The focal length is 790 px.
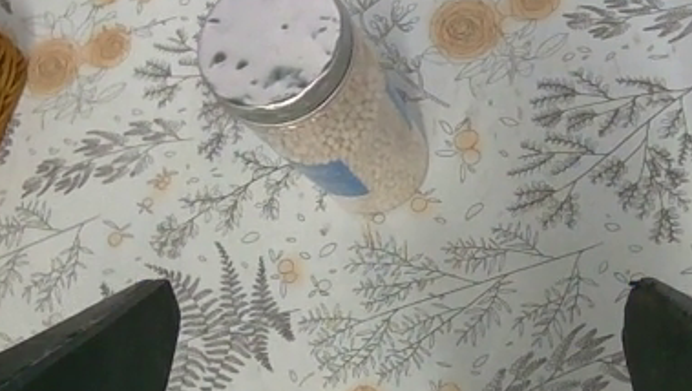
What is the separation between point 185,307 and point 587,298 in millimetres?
213

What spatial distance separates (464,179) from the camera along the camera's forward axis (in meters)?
0.410

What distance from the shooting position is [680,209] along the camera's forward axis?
1.226 ft

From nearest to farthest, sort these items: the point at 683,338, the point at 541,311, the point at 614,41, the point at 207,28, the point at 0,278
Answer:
1. the point at 683,338
2. the point at 207,28
3. the point at 541,311
4. the point at 614,41
5. the point at 0,278

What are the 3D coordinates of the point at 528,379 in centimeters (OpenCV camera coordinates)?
(8.8, 8.8, 37.4)

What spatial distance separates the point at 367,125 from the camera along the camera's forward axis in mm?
324

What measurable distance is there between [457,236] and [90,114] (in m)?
0.239

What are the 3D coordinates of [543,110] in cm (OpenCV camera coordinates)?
(10.4, -4.4, 40.7)

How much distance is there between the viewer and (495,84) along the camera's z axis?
0.419m

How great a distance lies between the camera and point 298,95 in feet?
0.918

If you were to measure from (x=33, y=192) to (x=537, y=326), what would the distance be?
0.306 meters

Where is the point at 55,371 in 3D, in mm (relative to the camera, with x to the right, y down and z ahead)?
(-37, 22, 103)

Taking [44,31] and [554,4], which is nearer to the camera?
[554,4]

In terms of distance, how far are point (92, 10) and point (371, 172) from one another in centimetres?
25.2

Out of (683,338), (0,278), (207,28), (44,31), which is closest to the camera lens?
(683,338)

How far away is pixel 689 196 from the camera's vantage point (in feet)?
1.228

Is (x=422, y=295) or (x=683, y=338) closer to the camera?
(x=683, y=338)

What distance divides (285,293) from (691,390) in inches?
12.69

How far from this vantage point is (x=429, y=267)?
1.322 ft

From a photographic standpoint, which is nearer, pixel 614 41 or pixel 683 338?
pixel 683 338

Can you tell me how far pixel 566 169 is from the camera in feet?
1.297

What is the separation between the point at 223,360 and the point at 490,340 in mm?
141

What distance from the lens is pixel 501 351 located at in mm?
381
